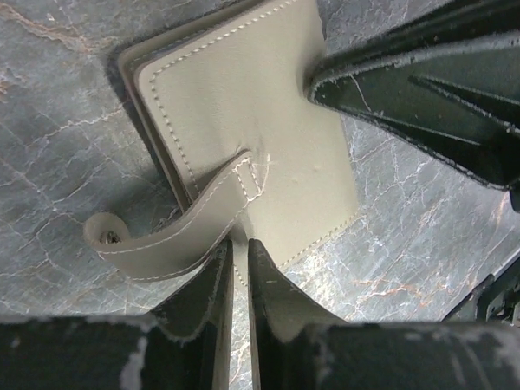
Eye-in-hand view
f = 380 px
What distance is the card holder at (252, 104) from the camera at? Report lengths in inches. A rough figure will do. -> 5 inches.
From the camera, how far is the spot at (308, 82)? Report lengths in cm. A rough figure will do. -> 15 centimetres.
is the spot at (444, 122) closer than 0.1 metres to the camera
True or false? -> False.
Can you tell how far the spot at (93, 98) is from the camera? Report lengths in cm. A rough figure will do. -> 11 centimetres.
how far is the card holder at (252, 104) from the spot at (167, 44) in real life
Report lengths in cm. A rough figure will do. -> 3 centimetres.
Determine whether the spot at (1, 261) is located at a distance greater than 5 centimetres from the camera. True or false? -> True.
